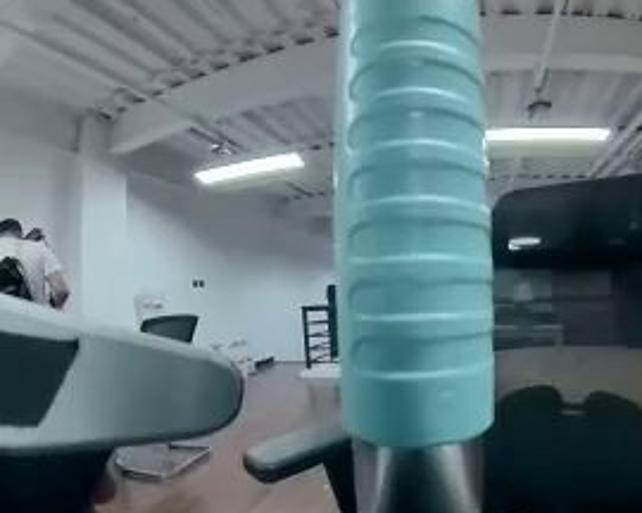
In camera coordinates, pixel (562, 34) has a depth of 205.6 cm.
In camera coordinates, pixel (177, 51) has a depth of 287.4 cm.
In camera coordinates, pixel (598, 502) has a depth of 37.1 cm.
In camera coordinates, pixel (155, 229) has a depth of 450.9 cm.
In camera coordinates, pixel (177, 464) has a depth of 221.4 cm.
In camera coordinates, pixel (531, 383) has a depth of 53.3 cm.
